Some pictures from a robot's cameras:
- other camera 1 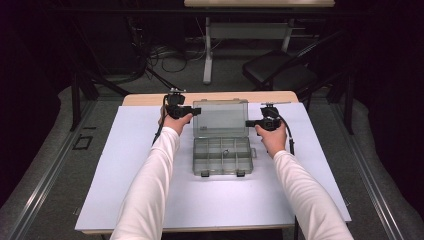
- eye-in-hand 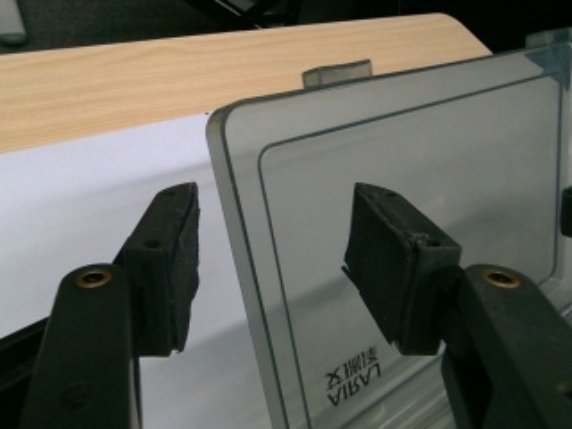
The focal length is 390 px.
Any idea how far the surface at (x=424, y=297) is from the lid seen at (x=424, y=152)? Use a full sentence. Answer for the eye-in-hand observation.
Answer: Between the surface at (x=424, y=297) and the lid seen at (x=424, y=152), the distance is 8.7 cm.
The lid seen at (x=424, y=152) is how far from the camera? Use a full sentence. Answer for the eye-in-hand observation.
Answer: Measured from the camera, the lid seen at (x=424, y=152) is 15.5 cm away.
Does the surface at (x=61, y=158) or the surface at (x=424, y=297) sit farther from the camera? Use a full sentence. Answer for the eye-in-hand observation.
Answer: Between the surface at (x=424, y=297) and the surface at (x=61, y=158), the one that lies farther from the camera is the surface at (x=61, y=158).
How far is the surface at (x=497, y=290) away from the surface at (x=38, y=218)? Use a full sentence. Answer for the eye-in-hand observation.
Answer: In the real scene, the surface at (x=497, y=290) and the surface at (x=38, y=218) are separated by 18.9 cm, point to point.
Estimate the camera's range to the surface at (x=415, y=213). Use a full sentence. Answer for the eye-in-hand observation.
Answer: Relative to the camera, the surface at (x=415, y=213) sits at a depth of 9.3 cm.
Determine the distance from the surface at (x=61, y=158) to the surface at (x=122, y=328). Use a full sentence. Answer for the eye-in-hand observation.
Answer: The distance of the surface at (x=61, y=158) from the surface at (x=122, y=328) is about 17.4 cm.
